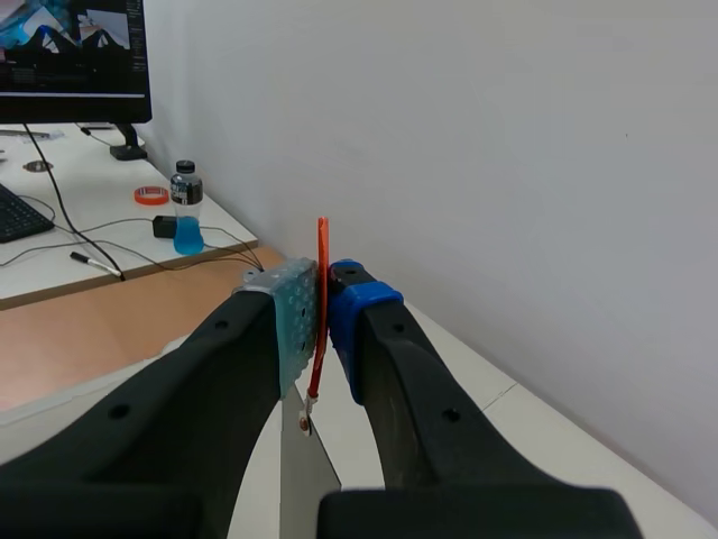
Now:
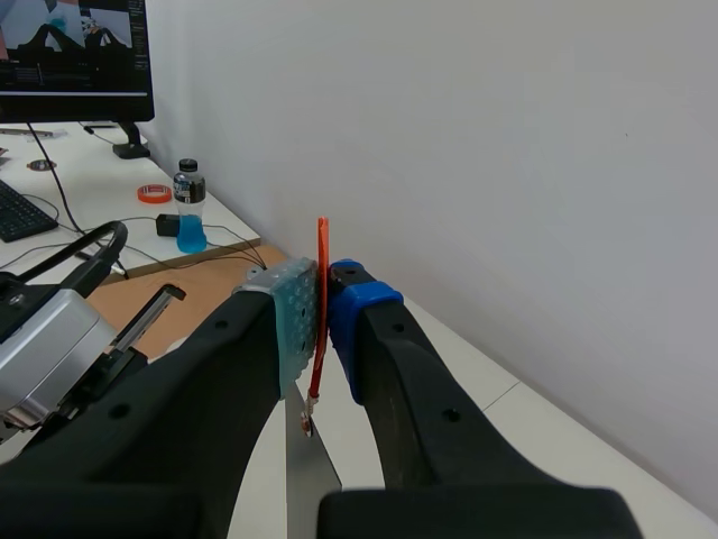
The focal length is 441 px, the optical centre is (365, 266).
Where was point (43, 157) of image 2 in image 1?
[39, 158]
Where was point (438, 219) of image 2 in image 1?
[435, 221]
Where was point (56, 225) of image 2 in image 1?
[52, 226]
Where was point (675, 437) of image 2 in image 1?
[672, 439]
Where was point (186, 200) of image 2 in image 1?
[183, 201]
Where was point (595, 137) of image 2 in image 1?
[591, 139]
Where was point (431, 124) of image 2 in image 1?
[428, 126]
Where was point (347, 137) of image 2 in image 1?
[344, 139]
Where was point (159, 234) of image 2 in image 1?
[156, 235]
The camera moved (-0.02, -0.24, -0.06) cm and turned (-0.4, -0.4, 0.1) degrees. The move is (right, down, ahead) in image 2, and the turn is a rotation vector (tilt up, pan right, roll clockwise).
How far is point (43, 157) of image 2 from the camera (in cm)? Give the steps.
Match in image 1: (39, 158)
Lens distortion: small
With the camera's turn undone = (39, 158) rotated by (0.4, 0.4, -0.1) degrees = (43, 156)
Shift in y = 156 - 157 = -1 px, too small to triangulate
Estimated depth: about 135.5 cm
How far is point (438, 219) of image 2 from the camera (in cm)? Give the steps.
Match in image 1: (435, 221)
Lens distortion: small
With the camera's turn undone = (435, 221) rotated by (0.4, 0.4, -0.1) degrees = (438, 218)
Shift in y = 218 - 219 = -1 px, too small to triangulate
Estimated depth: about 75.1 cm
